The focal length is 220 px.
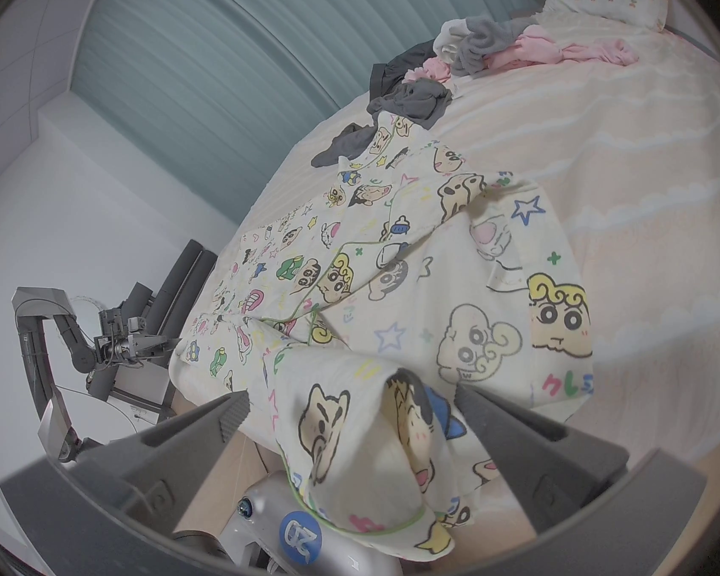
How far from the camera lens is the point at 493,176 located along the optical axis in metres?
0.132

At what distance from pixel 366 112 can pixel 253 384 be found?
741 mm

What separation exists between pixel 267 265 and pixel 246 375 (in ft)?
0.695

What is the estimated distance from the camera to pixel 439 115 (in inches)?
11.17

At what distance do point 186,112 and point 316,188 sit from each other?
189.5 cm

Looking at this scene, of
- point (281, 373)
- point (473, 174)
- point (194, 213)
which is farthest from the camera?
point (194, 213)

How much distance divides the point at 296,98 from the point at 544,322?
1.784 m

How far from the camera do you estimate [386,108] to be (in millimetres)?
298

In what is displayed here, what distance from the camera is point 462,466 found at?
0.082 metres

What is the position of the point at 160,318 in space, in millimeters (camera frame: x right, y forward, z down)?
(-1674, 1415, 265)

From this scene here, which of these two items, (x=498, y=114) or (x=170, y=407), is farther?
(x=170, y=407)

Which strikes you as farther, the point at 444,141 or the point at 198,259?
the point at 198,259

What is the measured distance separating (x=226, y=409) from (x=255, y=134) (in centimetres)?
198.4

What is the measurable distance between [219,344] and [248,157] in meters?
1.902

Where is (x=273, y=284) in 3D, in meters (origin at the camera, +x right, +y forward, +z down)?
(-0.124, 0.301, -0.005)

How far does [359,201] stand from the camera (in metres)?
0.264

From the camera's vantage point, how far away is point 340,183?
0.321m

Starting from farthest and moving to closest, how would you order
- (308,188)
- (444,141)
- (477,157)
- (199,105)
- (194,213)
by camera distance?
(194,213) > (199,105) > (308,188) > (444,141) > (477,157)

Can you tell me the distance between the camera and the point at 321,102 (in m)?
1.199

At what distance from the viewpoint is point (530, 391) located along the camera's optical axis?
0.083 meters

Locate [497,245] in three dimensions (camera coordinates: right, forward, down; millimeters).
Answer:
(89, 129, -27)

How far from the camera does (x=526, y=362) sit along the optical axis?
8.8 cm

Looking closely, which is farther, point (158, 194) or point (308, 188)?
point (158, 194)
